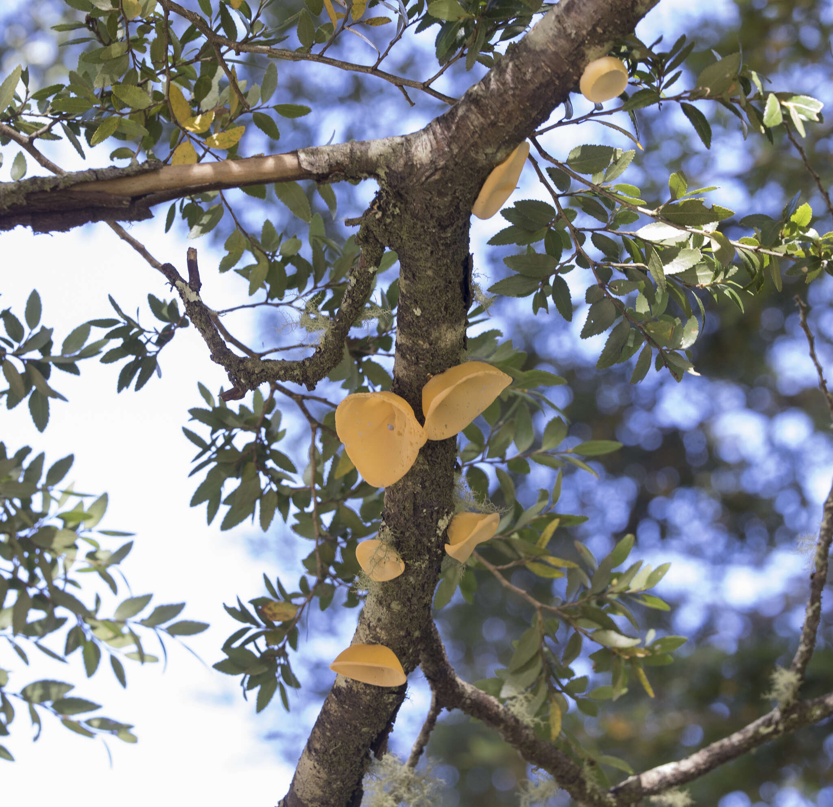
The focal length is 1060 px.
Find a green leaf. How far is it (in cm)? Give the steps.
Pixel: (532, 264)
Edge pixels: (503, 262), (554, 267)
Apparent size = √((554 − 503)² + (267 − 262)²) = 51 px
Real size ≈ 2.6 cm
Depth = focal length × real size / apparent size = 1060 × 2.6 / 51 = 54.0 cm
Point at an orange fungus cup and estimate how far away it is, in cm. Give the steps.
Pixel: (379, 435)
Edge pixels: (356, 392), (401, 477)
Apparent size = √((401 − 356)² + (477 − 392)²) = 96 px
Real size ≈ 4.7 cm
Depth = focal length × real size / apparent size = 1060 × 4.7 / 96 = 51.9 cm
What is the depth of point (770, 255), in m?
0.52
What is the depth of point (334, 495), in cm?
69.3
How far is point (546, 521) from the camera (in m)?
0.70
